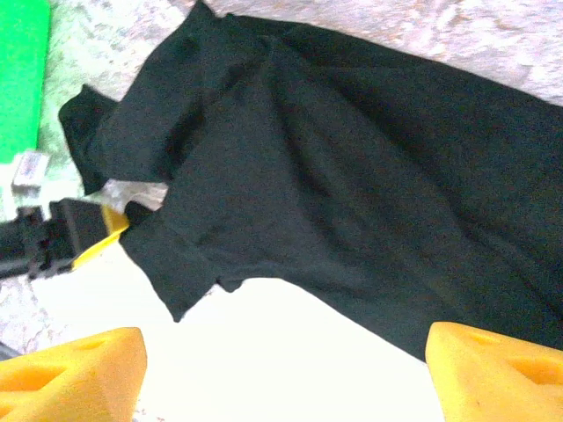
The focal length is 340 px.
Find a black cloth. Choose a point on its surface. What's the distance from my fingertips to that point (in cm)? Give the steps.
Where the fingertips would meet: at (286, 341), depth ≈ 9.3 cm
Black cloth: at (383, 179), depth ≈ 22.7 cm
Forward = object depth − fingertip depth = 22.7 − 9.3 = 13.4 cm
Right of the fingertips ≈ 6.6 cm
Down from the fingertips ≈ -5.6 cm
Distance = √(forward² + right² + down²) = √(13.4² + 6.6² + (-5.6)²) = 16.0 cm
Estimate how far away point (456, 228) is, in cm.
21.2
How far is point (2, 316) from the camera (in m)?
0.61
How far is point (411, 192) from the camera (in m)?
0.22
